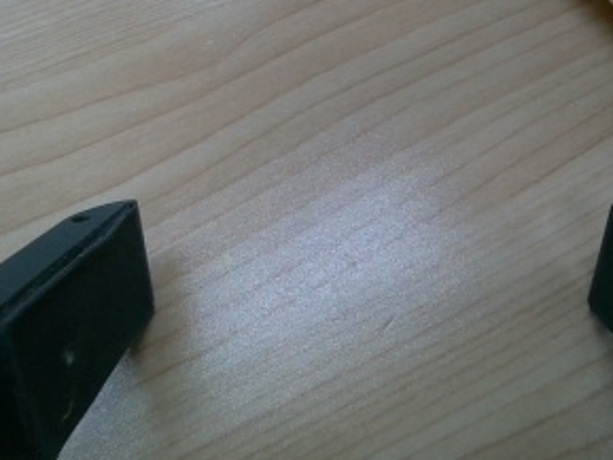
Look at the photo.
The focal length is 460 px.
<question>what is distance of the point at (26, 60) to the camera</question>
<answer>12.5 centimetres.</answer>
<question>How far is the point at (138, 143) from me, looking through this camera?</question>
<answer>11.4 centimetres.</answer>
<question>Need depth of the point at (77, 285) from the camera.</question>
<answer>6.7 centimetres.</answer>
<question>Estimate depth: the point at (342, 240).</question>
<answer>10.3 centimetres.</answer>
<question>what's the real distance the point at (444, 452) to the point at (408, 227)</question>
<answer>4.7 centimetres.</answer>
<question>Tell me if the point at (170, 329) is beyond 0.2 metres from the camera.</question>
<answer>No.</answer>
